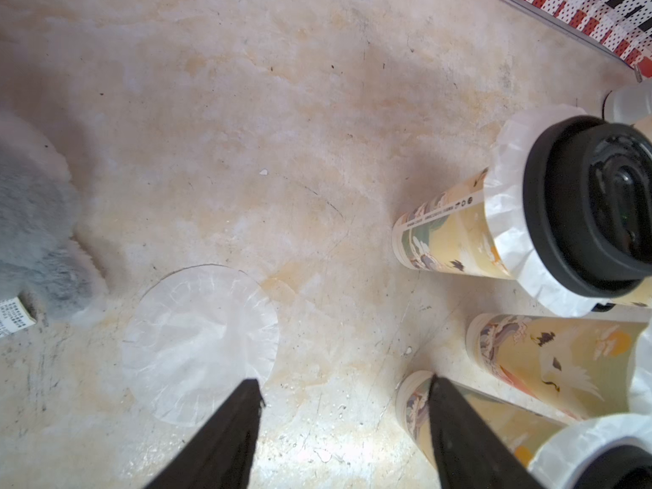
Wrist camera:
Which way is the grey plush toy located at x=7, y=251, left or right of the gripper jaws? left
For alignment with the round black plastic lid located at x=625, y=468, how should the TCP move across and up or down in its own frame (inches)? right: 5 inches, down: 2 inches
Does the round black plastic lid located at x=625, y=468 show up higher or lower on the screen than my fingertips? lower
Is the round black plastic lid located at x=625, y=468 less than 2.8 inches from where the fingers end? nope
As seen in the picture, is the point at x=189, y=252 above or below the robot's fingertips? above
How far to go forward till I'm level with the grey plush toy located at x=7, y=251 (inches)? approx. 3 inches
